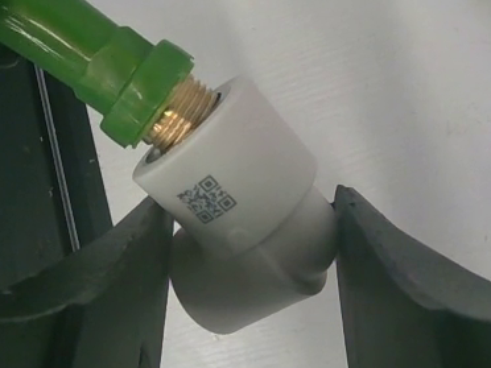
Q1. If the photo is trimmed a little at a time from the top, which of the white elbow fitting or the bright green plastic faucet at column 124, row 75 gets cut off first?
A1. the bright green plastic faucet

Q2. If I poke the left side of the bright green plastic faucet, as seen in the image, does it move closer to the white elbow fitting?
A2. yes

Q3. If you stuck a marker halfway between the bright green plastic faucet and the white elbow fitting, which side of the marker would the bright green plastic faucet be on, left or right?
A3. left

